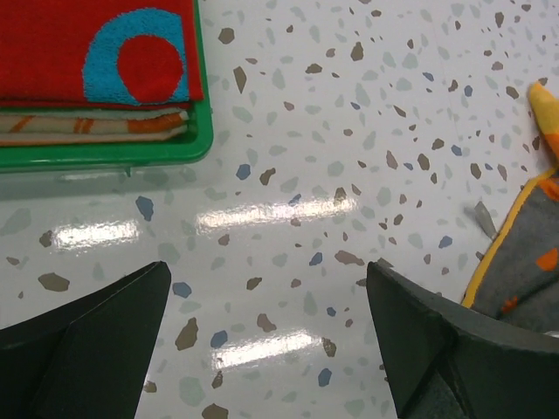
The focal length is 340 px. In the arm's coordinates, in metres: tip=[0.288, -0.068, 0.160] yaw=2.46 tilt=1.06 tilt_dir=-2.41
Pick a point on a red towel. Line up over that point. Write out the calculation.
Red towel: pixel (100, 52)
Where the gripper would land: (227, 273)
Offset right in the image ~ -0.095 m
Offset up in the image ~ 0.136 m
Image right, in the arm's axes = (cos(yaw), sin(yaw)) = (cos(2.46), sin(2.46)) = (-0.777, 0.630)
Image up, in the arm's axes = (-sin(yaw), cos(yaw)) = (-0.630, -0.777)
Move = offset right * image right + offset up * image up = -0.095 * (-0.777, 0.630) + 0.136 * (-0.630, -0.777) = (-0.012, -0.166) m
New position = tip + move = (0.288, -0.068) + (-0.012, -0.166) = (0.276, -0.234) m
Distance to move = sqrt((-0.012)**2 + (-0.166)**2) = 0.166 m
Lined up before the move (within 0.02 m)? 0.166 >= 0.02, so no
